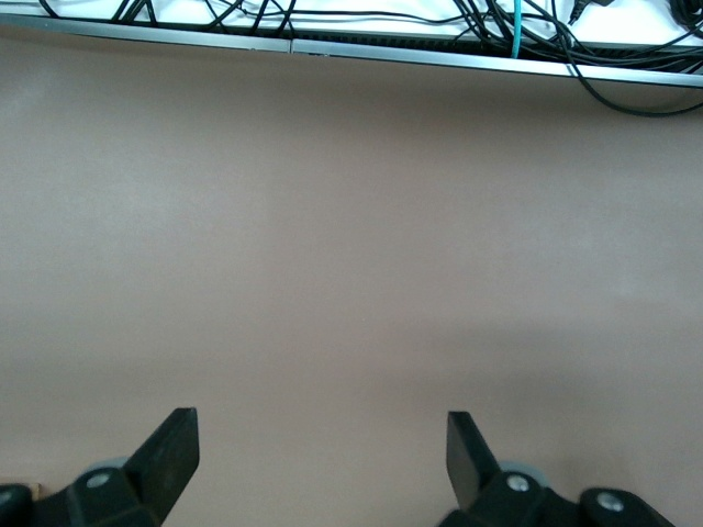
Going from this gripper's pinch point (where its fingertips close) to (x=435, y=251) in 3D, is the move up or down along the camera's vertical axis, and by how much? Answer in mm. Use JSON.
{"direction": "up", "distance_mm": 77}

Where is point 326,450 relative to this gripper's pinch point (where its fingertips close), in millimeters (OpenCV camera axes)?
(-24, 179, 380)

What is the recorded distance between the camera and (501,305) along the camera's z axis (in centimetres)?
55.2

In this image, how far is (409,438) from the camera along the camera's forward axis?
549 mm

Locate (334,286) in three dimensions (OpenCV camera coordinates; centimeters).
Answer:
(-2.5, 2.6, 54.1)

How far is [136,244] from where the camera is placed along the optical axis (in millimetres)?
527

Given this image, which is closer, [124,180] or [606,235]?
[124,180]

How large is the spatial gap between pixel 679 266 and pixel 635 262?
0.062 metres

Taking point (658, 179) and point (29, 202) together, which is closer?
point (29, 202)

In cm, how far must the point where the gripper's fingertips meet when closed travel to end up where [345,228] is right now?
39.1

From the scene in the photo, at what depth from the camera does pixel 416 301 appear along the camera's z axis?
546 mm

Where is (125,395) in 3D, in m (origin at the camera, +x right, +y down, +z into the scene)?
(-0.287, 0.164, 0.530)

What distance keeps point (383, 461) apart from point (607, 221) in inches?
16.99

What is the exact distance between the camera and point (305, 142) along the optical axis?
535 mm

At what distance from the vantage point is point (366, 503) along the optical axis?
54.8cm

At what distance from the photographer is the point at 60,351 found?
0.524 metres

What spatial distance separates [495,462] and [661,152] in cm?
61.3

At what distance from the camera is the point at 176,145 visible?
1.727ft

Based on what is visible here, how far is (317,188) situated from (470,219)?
7.86 inches

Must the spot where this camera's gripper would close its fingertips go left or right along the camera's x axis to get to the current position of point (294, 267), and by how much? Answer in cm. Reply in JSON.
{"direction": "left", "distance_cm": 6.4}

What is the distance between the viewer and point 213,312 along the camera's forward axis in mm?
533

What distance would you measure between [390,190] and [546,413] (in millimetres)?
358

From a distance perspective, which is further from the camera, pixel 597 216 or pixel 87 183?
pixel 597 216

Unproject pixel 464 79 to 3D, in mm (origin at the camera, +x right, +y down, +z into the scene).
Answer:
(141, -239, 543)

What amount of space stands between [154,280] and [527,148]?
19.89 inches
